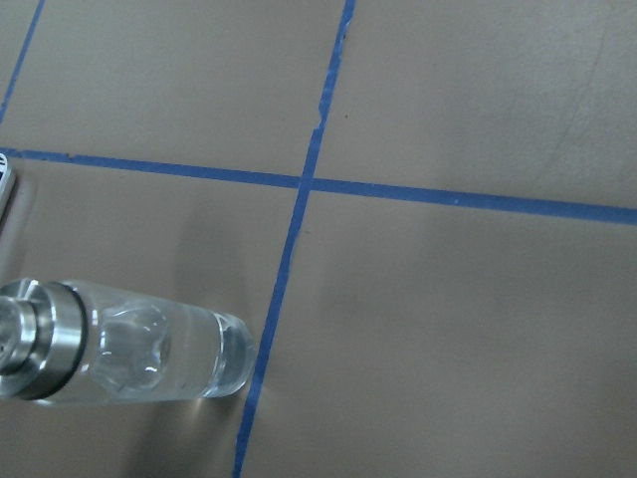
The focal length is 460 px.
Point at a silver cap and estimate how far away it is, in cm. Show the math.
Pixel: (43, 326)
Edge pixels: (42, 284), (42, 397)
Size in pixels = 397 - 284 = 113 px
Actual size: about 5.0 cm
Distance = focal length * actual size / size in pixels = 460 * 5.0 / 113 = 20.4 cm
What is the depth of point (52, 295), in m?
0.205
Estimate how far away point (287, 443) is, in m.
0.312
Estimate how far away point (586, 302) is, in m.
0.270
